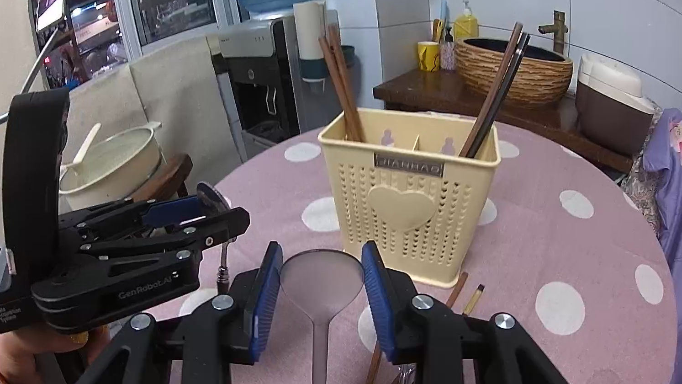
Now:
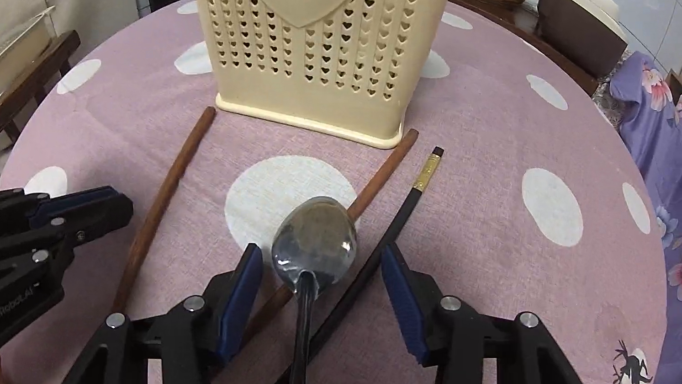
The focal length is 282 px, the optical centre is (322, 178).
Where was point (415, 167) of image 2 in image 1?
[465, 299]
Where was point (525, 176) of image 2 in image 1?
[540, 292]
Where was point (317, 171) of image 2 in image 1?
hidden
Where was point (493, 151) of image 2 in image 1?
[519, 277]
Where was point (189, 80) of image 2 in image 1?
[317, 236]
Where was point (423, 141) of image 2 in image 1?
[471, 281]
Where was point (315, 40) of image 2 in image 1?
[409, 237]
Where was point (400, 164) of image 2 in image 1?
[456, 299]
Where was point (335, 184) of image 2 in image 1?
hidden
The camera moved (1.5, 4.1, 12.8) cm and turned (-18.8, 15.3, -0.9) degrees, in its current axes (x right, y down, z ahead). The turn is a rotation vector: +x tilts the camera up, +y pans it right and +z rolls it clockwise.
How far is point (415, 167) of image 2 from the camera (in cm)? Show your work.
Match in image 1: (465, 299)
Lens distortion: too large to triangulate
Depth ≈ 16.6 cm
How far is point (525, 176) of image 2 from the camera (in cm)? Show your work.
Match in image 1: (540, 292)
Lens distortion: too large to triangulate
Depth ≈ 16.9 cm
